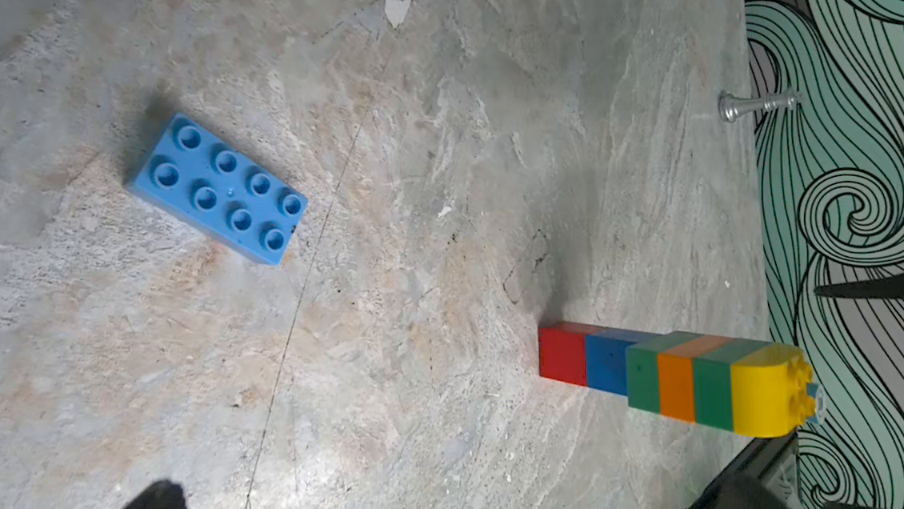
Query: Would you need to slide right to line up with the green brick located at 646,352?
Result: Yes
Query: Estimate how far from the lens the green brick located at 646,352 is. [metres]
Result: 0.302 m
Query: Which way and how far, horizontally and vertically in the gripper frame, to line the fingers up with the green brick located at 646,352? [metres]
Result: Right: 0.109 m and down: 0.124 m
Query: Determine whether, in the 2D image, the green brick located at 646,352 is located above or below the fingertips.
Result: Above
